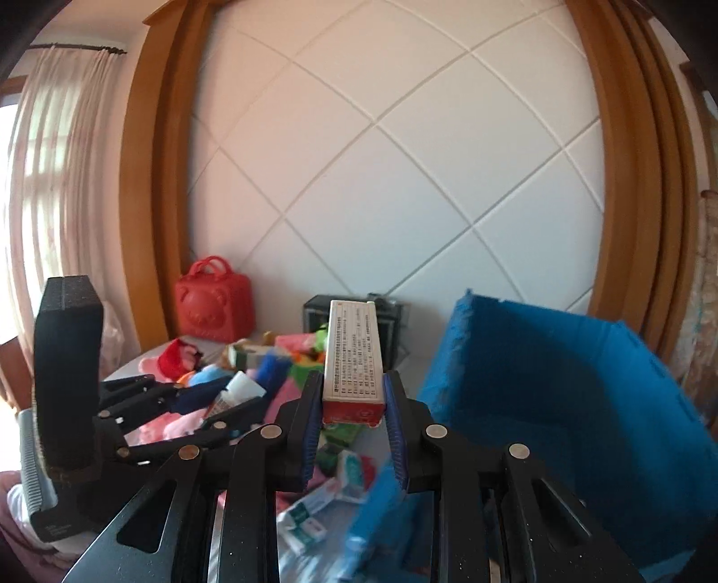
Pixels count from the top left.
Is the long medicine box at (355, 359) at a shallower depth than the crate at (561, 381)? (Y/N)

Y.

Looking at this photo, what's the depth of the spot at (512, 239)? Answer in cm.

67.6 centimetres.

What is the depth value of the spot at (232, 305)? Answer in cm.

80.6 centimetres.

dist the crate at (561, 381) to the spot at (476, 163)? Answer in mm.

598 millimetres.

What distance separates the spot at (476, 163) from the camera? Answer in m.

0.634 metres.

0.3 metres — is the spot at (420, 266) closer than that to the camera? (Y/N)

N.

